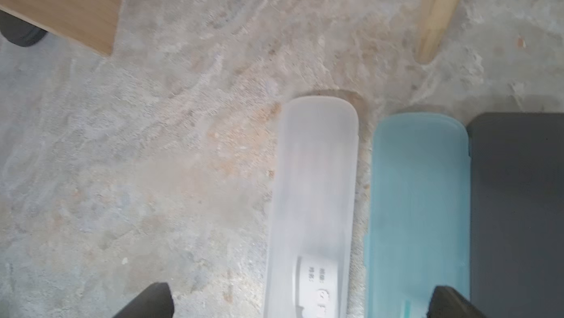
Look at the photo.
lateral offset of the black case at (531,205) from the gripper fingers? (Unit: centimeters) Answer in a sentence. Lining my fingers up with the black case at (531,205) takes a sideways move of 16.6 cm to the right.
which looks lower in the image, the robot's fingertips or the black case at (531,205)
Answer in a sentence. The robot's fingertips are lower in the image.
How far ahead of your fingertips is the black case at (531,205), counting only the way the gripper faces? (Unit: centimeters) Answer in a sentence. Depth-wise, along the approach, the black case at (531,205) lies in front of the fingers by 9.5 cm.
